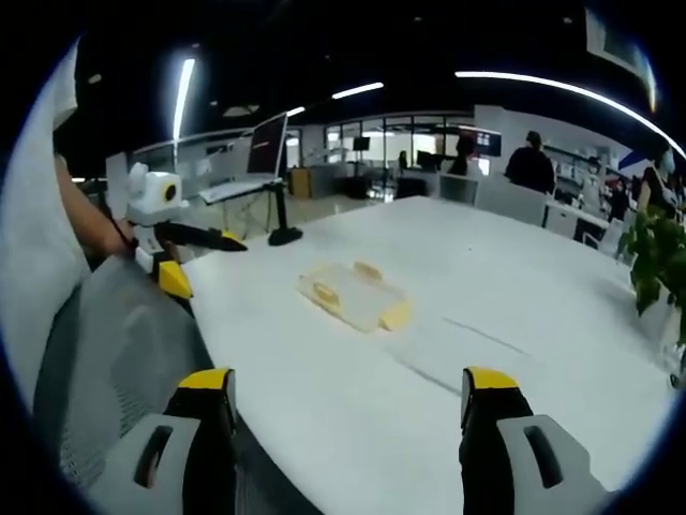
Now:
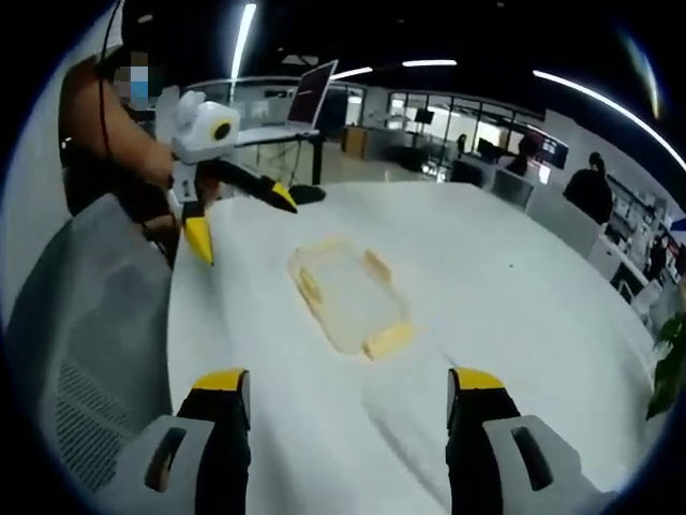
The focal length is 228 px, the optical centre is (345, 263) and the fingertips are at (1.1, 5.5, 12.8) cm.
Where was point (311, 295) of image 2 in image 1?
[328, 301]
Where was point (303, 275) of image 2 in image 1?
[318, 288]
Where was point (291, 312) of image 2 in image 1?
[314, 317]
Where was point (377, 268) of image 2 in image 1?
[368, 272]
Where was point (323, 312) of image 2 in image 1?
[341, 310]
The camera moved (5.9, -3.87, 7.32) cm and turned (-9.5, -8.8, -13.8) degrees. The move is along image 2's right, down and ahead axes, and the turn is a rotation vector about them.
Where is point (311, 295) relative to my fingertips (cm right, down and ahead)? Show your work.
Same point in image 1: (328, 301)
Lens distortion: small
Without the rotation = (328, 301) rotated by (9.5, 8.8, 13.8) degrees = (359, 262)
Parallax in x = 359 − 311 = 48 px
Pixels from centre = 359 − 345 = 14 px
Depth = (focal length × move right − pixels from centre × move ahead) / parallax = (228 × 5.9 − 14 × 7.32) / 48 = (1345.2 − 102.48) / 48 = 1242.72 / 48 = 25.9 cm
Right of the camera = (x − centre x) × depth / focal length = (311 − 345) × 25.9 / 228 = -3.9 cm
Down from the camera = (y − centre y) × depth / focal length = (295 − 263) × 25.9 / 228 = 3.6 cm
From the fingertips = (right, down, depth) − fingertips = (-3.9, 3.6, 25.9) − (1.1, 5.5, 12.8) = (-5.0, -1.9, 13.1) cm
Would closing now pinch that exact spot? no
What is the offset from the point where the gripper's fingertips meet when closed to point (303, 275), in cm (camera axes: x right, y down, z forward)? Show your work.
Same point in image 1: (318, 288)
Lens distortion: small
Without the rotation = (318, 288) rotated by (9.5, 8.8, 13.8) degrees = (352, 247)
Parallax in x = 352 − 303 = 49 px
Pixels from centre = 352 − 345 = 7 px
Depth = (focal length × move right − pixels from centre × move ahead) / parallax = (228 × 5.9 − 7 × 7.32) / 49 = (1345.2 − 51.24) / 49 = 1293.96 / 49 = 26.4 cm
Right of the camera = (x − centre x) × depth / focal length = (303 − 345) × 26.4 / 228 = -4.9 cm
Down from the camera = (y − centre y) × depth / focal length = (275 − 263) × 26.4 / 228 = 1.4 cm
From the fingertips = (right, down, depth) − fingertips = (-4.9, 1.4, 26.4) − (1.1, 5.5, 12.8) = (-6.0, -4.1, 13.6) cm
Would closing now pinch that exact spot? no
